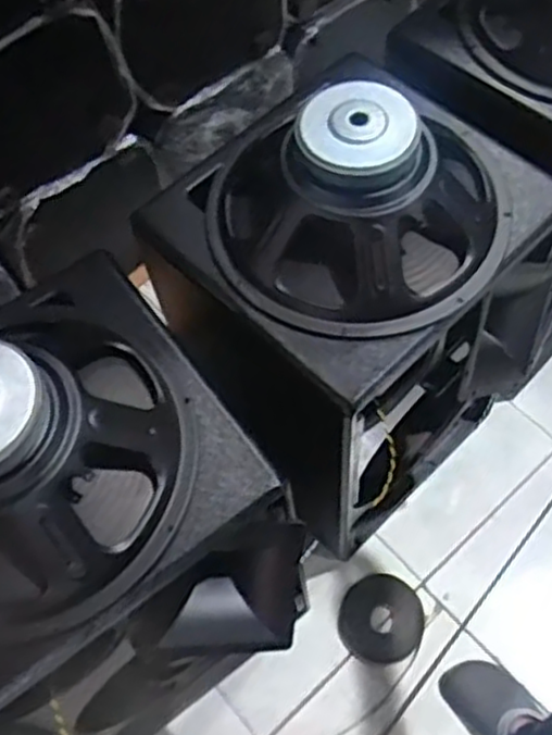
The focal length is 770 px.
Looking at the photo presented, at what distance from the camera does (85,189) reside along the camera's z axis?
1.46 metres

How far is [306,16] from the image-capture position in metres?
1.58

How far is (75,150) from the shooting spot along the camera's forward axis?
1390 millimetres

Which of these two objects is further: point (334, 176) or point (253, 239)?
point (253, 239)

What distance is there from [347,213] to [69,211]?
798 millimetres

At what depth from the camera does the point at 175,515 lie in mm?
788

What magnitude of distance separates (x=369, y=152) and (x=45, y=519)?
0.49 m

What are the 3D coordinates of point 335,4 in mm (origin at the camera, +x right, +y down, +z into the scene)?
(122, -749, 1580)

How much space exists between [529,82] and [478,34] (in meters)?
0.11

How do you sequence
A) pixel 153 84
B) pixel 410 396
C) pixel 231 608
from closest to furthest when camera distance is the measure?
pixel 231 608 < pixel 410 396 < pixel 153 84

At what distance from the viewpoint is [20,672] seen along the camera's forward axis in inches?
30.12

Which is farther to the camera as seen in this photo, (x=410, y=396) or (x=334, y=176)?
(x=410, y=396)

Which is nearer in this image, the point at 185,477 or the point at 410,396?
the point at 185,477

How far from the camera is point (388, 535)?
4.774 ft

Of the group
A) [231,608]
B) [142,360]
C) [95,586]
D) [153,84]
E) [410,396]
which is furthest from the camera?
[153,84]

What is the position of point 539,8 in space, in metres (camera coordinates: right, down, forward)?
(0.349, -0.475, 1.007)

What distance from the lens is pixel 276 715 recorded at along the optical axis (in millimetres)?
1328

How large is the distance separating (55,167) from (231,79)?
0.39m

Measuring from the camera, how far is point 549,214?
95.3cm

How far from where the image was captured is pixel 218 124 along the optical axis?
5.143ft

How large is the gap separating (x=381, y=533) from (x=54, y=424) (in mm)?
866

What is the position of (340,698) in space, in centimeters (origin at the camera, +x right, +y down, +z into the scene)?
(11.0, 56.2, 133.2)

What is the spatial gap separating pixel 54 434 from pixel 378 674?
2.782 ft
